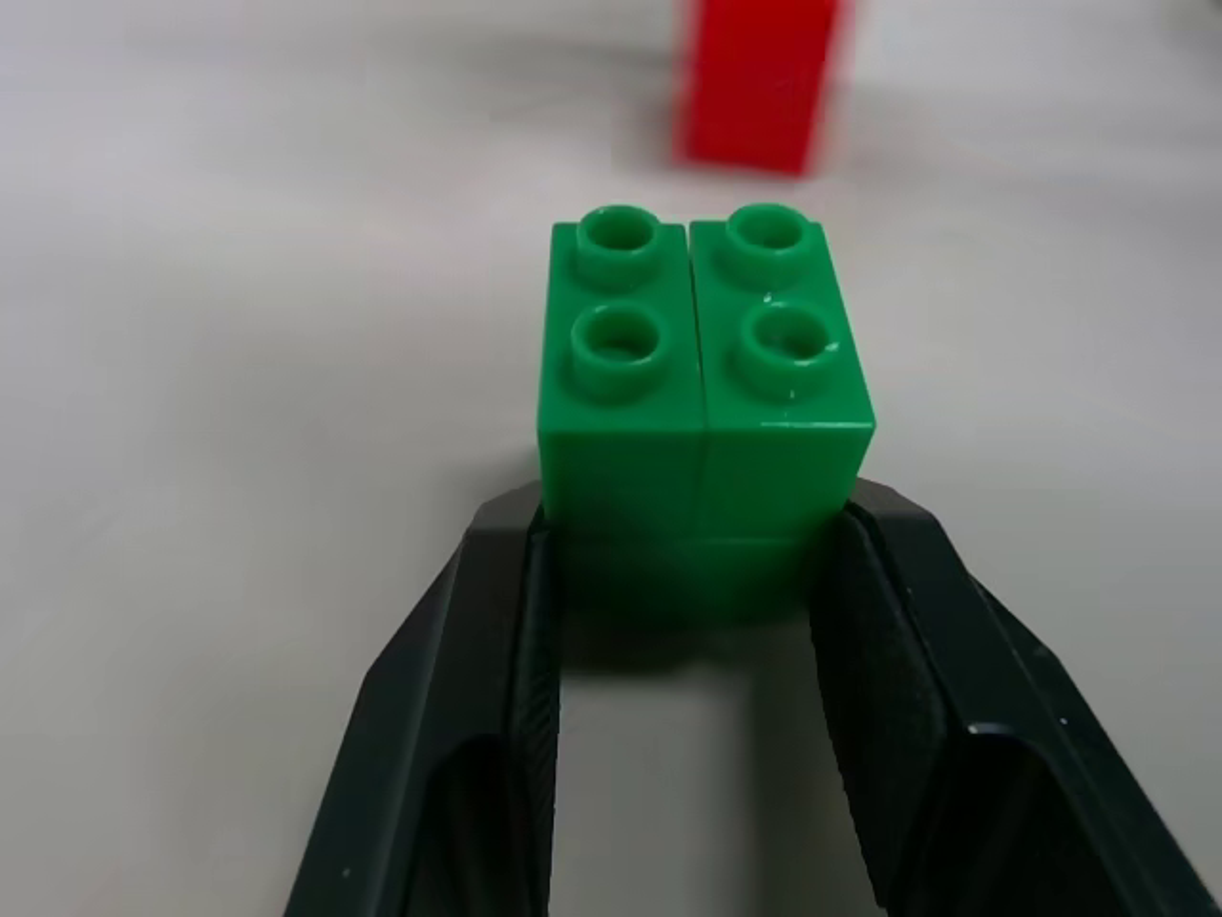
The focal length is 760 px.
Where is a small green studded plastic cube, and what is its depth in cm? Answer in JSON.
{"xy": [621, 396], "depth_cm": 7.4}
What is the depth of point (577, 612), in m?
0.093
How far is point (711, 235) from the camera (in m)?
0.090
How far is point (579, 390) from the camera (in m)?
0.076
